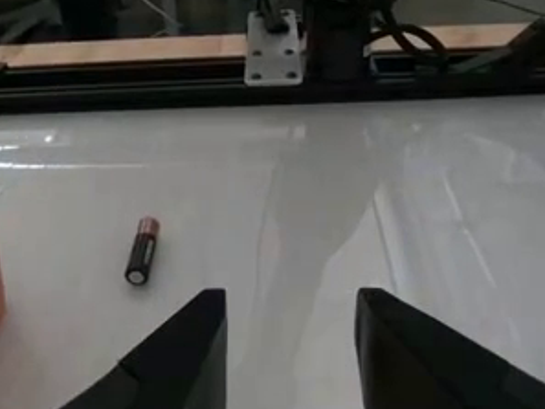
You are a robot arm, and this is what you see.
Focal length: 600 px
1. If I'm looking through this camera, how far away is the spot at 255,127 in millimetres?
483
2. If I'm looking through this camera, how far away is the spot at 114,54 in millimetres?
611
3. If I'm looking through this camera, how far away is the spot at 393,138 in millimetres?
463
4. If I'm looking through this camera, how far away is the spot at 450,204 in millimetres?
392
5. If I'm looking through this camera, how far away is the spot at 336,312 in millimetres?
316
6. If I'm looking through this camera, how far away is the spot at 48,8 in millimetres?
3098
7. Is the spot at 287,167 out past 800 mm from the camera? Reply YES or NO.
NO
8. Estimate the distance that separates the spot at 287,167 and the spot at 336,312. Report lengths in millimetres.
146
